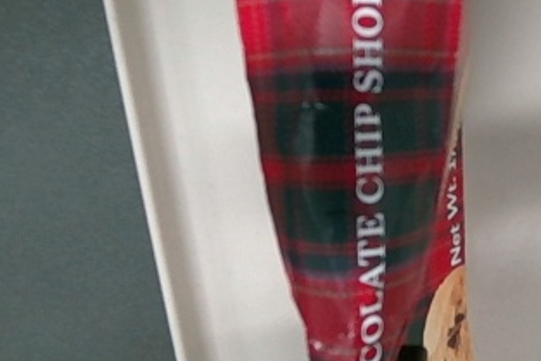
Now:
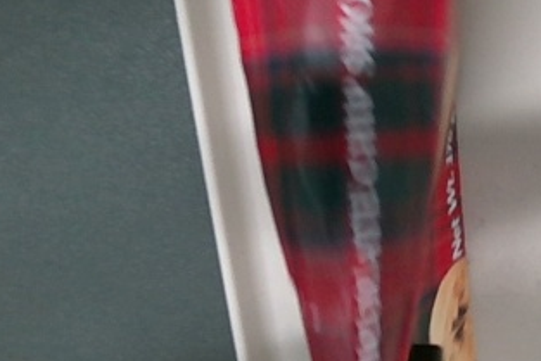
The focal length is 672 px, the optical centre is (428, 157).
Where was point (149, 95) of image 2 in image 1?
[89, 107]
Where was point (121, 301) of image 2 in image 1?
[68, 295]
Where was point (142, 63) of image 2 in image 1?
[82, 77]
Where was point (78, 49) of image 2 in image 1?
[22, 65]
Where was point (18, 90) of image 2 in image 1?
out of view
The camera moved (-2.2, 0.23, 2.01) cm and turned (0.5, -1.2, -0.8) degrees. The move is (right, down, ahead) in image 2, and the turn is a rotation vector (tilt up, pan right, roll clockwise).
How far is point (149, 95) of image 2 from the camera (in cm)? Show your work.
In image 1: (89, 107)
Lens distortion: small
Corrected for the turn = (89, 107) rotated by (-0.5, 1.2, 0.8) degrees = (107, 109)
Disparity in x = 107 − 149 = -42 px
Pixels from centre = 107 − 428 = -321 px
Depth = (focal length × move right − pixels from centre × move ahead) ÷ disparity = (672 × (-2.2) − (-321) × 2.01) ÷ (-42) = (-1478.4 − (-645.21)) ÷ (-42) = -833.19 ÷ (-42) = 19.8 cm
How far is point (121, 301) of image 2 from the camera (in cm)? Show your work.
In image 1: (68, 295)
Lens distortion: small
Corrected for the turn = (68, 295) rotated by (-0.5, 1.2, 0.8) degrees = (83, 295)
Disparity in x = 83 − 121 = -38 px
Pixels from centre = 83 − 428 = -345 px
Depth = (focal length × move right − pixels from centre × move ahead) ÷ disparity = (672 × (-2.2) − (-345) × 2.01) ÷ (-38) = (-1478.4 − (-693.45)) ÷ (-38) = -784.95 ÷ (-38) = 20.7 cm
